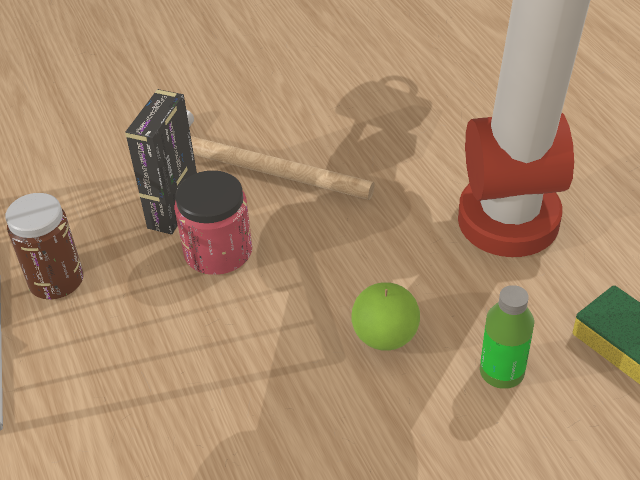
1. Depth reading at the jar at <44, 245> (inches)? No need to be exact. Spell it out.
Forty-six inches
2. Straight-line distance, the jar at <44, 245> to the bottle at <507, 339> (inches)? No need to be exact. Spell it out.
Twenty-one inches
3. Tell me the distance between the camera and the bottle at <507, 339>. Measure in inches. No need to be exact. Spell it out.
Forty-two inches
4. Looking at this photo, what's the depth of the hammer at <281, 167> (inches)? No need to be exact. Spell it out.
Fifty-four inches
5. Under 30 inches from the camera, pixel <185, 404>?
No
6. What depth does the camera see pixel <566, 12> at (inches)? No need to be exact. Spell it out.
Thirty-nine inches
